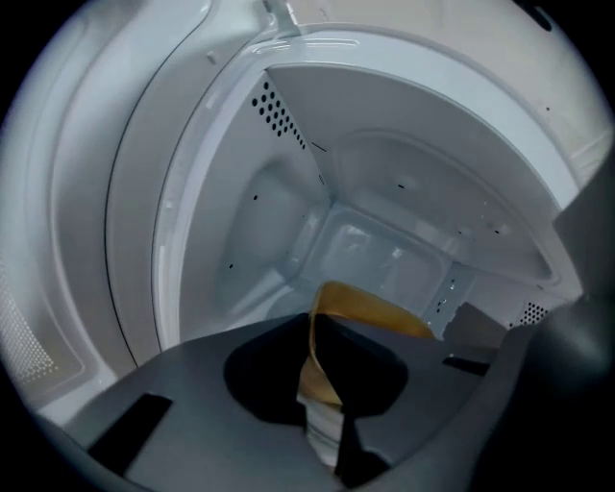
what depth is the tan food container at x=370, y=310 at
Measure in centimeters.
About 16.4 cm
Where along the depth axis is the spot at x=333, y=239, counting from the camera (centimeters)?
About 28.3 cm
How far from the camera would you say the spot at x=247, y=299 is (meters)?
About 0.137 m
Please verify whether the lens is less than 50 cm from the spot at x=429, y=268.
Yes
